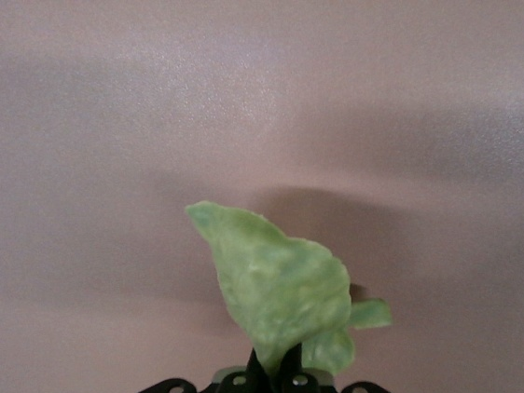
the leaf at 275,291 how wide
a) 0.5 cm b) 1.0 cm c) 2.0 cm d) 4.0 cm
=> d
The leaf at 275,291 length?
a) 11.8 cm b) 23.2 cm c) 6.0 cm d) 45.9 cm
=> c
